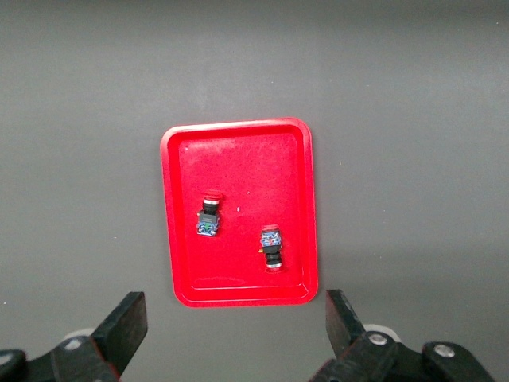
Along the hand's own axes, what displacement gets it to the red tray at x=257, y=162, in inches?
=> 0.4 inches to the right / 3.3 inches up / 16.0 inches forward
